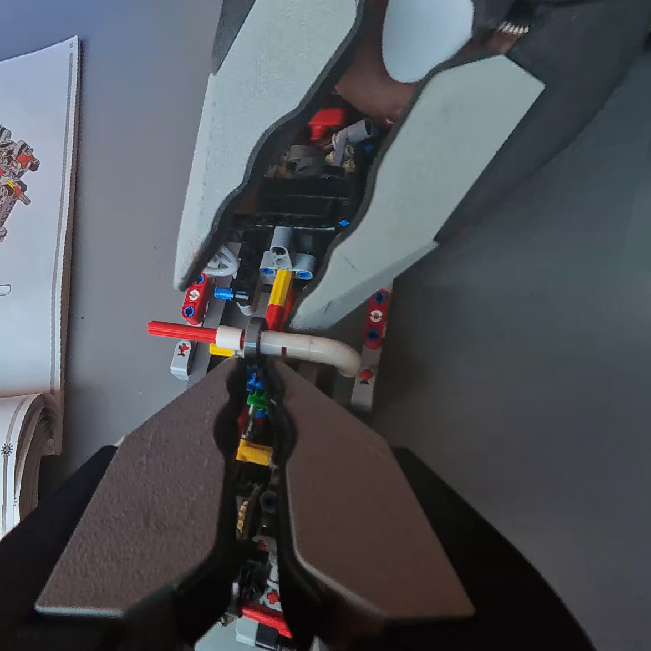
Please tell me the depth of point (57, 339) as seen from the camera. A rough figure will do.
Roughly 22 centimeters.

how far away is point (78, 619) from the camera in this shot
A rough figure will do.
Close to 5 centimeters.

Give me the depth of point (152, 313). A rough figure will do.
I'd say 22 centimeters.

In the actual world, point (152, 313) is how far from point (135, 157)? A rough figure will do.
Estimated: 10 centimeters.

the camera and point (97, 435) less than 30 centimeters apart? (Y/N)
Y.

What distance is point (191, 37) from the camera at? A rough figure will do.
Maybe 30 centimeters.

